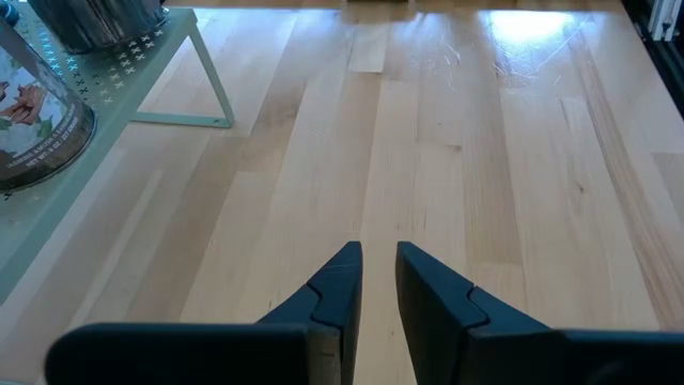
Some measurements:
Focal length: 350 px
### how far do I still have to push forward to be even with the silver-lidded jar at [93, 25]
17.1cm.

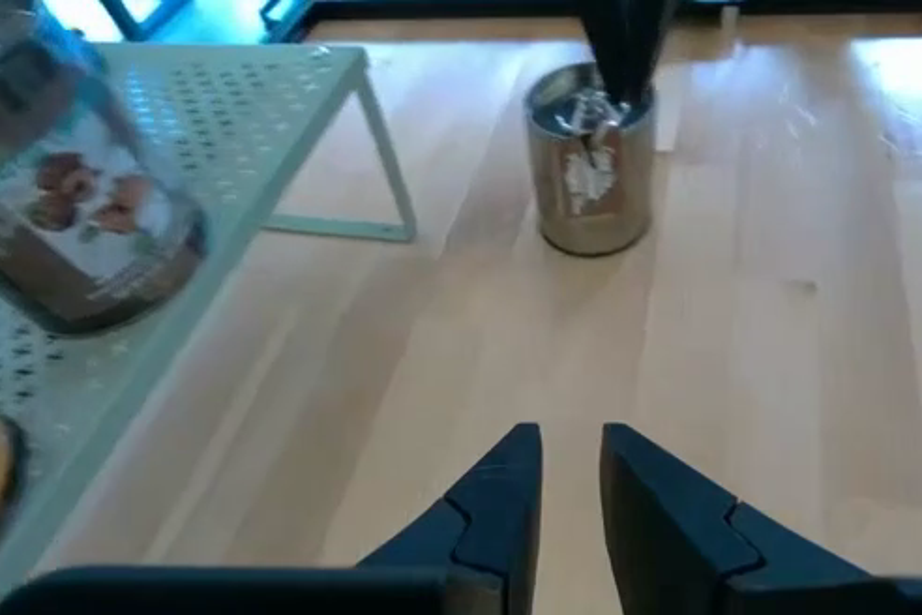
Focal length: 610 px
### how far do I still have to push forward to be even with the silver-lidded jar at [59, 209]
9.0cm.

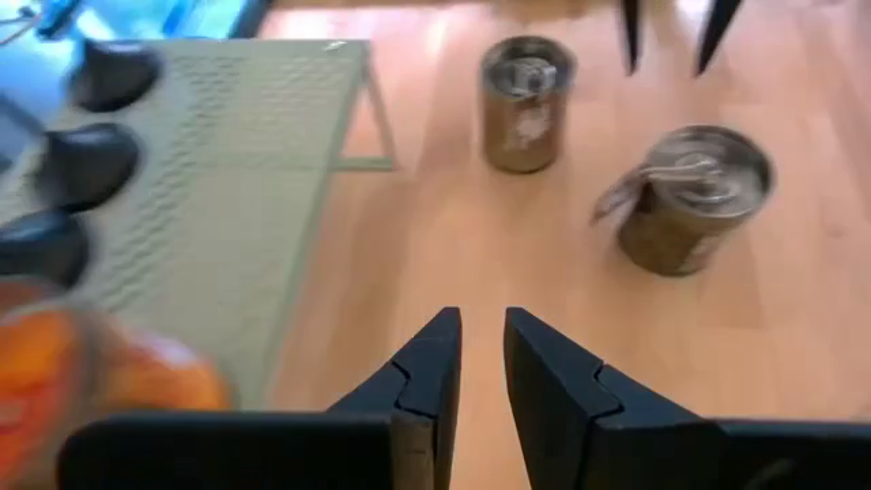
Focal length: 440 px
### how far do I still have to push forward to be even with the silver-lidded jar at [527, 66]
27.9cm.

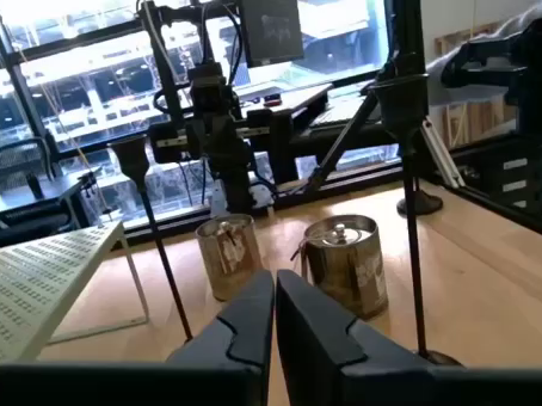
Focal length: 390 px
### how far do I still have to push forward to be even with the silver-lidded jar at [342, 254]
24.0cm.

